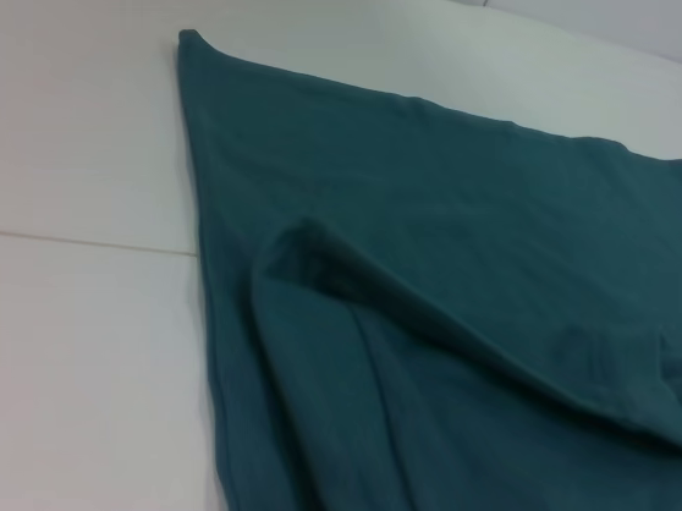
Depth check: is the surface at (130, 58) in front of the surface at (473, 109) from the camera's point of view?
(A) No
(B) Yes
(B)
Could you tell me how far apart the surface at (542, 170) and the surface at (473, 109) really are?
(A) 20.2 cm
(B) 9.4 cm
(B)
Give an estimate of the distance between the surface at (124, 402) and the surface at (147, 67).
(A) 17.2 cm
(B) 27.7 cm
(B)
